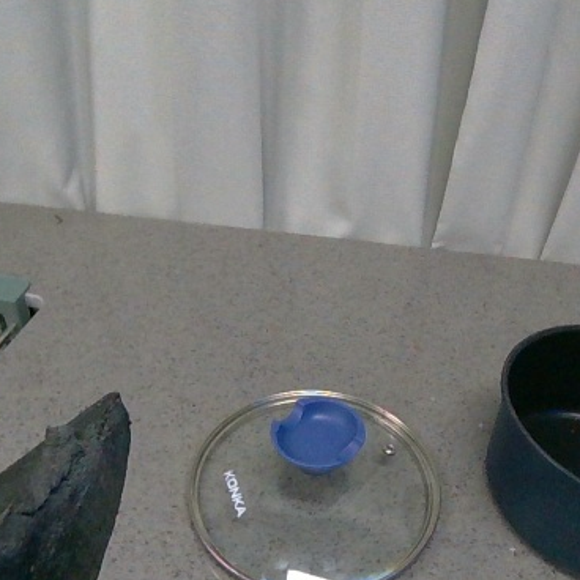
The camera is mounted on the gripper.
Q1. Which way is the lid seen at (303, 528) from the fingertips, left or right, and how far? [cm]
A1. left by 2.6

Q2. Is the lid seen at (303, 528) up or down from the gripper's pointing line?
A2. down

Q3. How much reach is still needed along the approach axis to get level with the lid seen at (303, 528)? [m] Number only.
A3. 0.195

